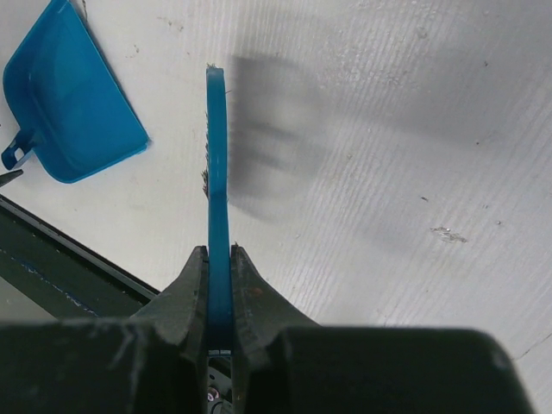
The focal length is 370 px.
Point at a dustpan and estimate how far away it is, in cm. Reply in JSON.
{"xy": [83, 133], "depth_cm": 33.1}
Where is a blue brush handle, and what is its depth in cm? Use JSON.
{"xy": [220, 279], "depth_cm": 10.9}
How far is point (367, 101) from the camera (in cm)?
19.9
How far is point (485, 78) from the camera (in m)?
0.170
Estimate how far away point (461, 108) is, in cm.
17.9
